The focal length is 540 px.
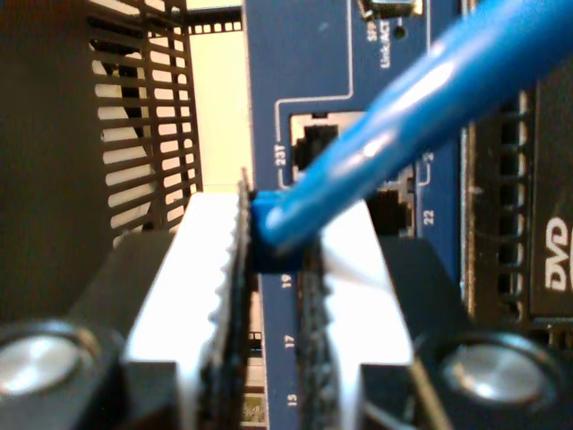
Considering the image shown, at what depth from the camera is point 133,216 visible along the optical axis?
402 millimetres

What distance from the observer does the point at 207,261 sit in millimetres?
84

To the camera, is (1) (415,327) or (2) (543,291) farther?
(2) (543,291)

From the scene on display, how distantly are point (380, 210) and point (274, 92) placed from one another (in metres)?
0.035

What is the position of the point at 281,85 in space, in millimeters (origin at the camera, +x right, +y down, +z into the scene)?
(-3, -28, 118)

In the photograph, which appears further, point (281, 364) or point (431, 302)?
point (281, 364)

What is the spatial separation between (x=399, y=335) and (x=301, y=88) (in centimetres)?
6.6

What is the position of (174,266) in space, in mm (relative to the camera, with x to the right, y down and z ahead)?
(-18, 8, 83)

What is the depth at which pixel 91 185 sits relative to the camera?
346mm

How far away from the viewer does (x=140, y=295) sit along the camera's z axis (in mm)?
76

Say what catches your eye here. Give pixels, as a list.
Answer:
- cable (394, 134)

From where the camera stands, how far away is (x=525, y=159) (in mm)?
103

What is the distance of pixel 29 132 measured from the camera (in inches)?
11.46

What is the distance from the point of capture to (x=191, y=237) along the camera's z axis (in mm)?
91

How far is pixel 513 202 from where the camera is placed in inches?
4.14

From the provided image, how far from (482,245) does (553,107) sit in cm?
2.8

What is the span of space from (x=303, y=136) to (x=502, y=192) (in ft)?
0.142
